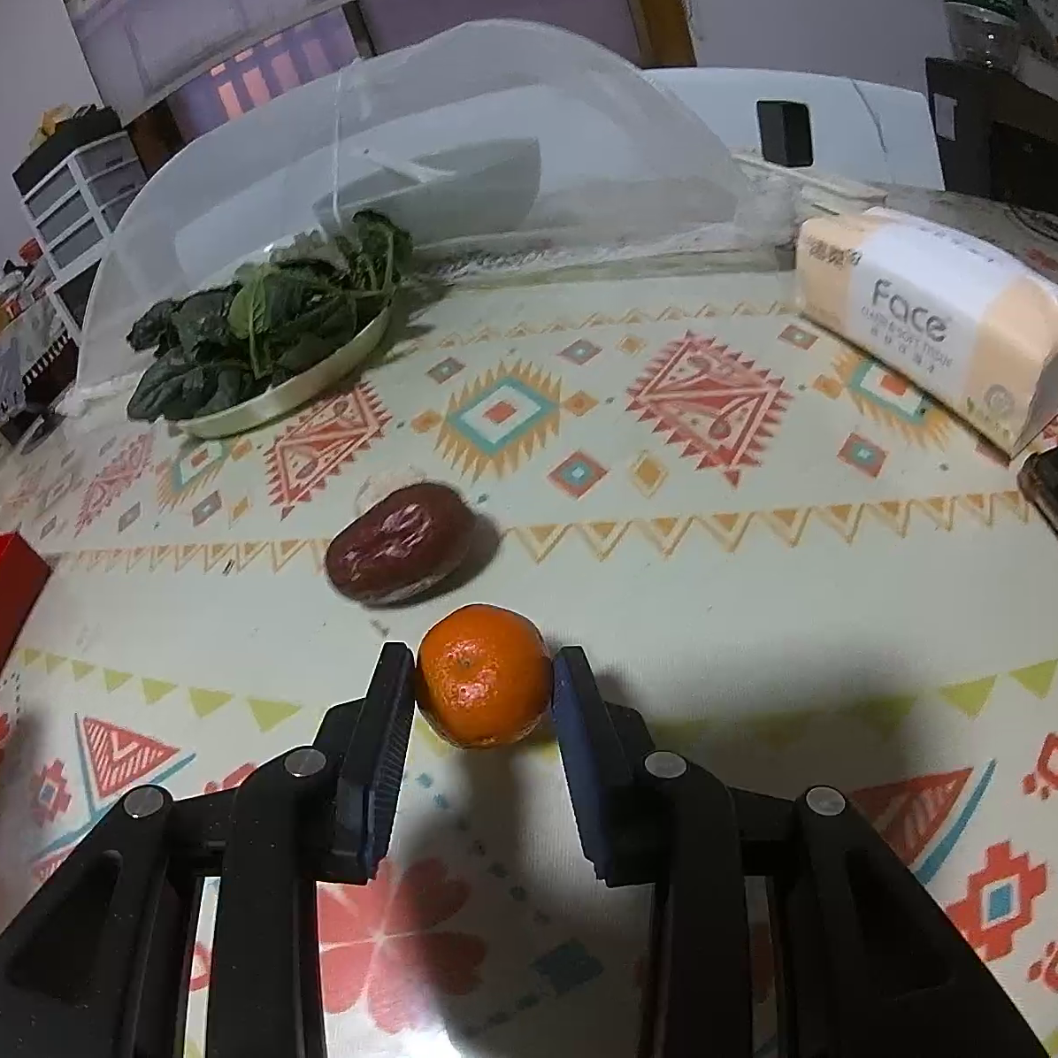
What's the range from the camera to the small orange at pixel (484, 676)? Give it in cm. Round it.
11
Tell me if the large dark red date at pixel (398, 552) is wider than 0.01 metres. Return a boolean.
True
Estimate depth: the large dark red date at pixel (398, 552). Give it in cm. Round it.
16
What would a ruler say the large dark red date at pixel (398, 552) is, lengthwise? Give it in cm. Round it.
5
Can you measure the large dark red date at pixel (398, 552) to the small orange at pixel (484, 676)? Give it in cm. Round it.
6
